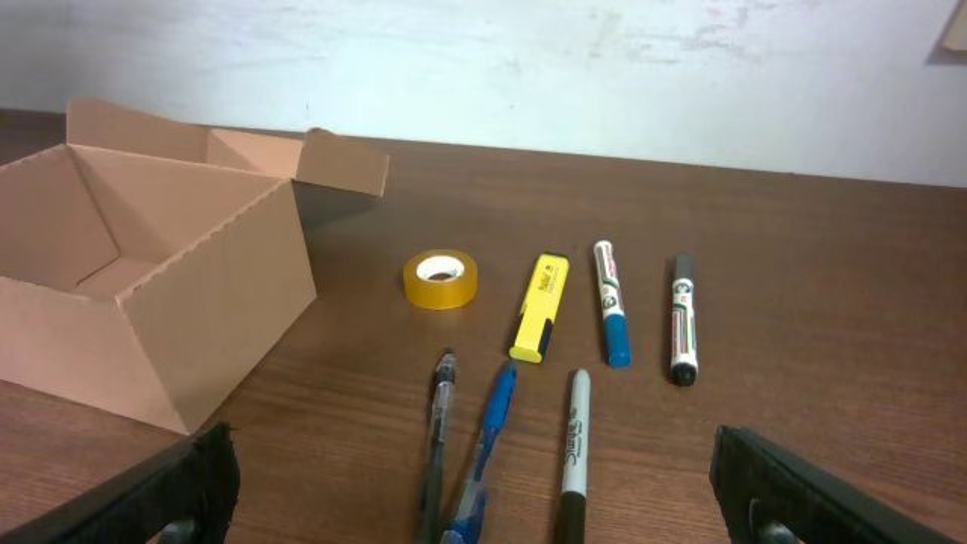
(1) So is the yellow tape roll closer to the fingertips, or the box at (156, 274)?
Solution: the box
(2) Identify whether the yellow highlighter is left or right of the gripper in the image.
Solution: right
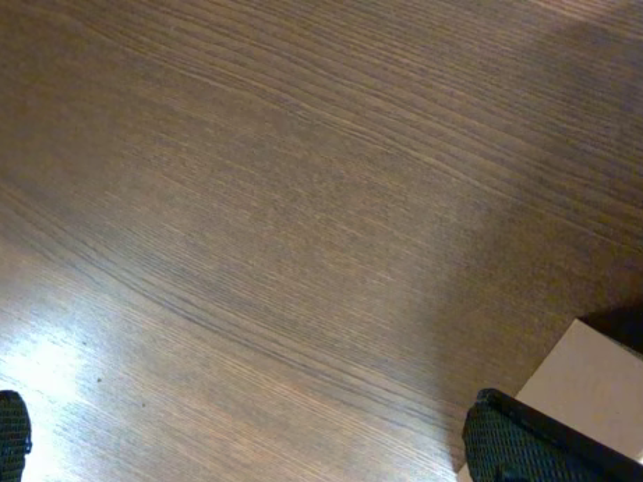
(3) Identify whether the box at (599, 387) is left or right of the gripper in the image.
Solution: right
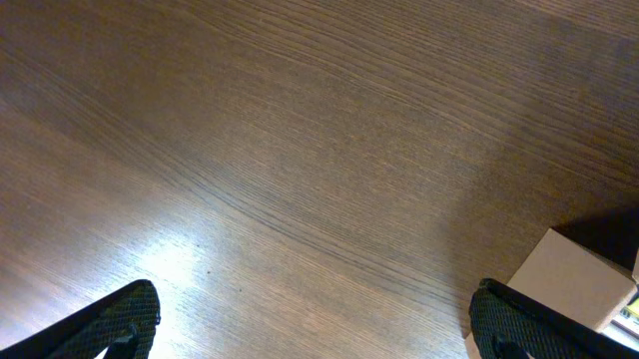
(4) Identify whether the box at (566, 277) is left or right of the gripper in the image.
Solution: right
